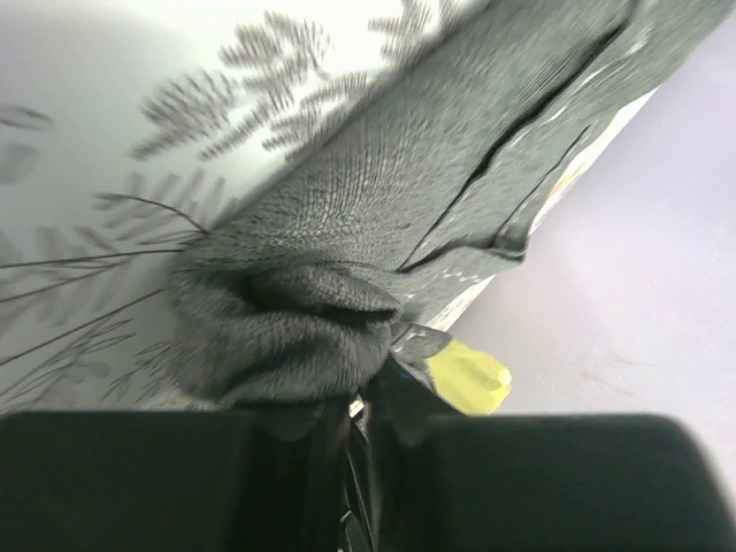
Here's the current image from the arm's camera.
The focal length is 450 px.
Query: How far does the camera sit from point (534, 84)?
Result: 117 mm
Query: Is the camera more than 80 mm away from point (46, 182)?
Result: no
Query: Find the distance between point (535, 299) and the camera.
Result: 630 mm
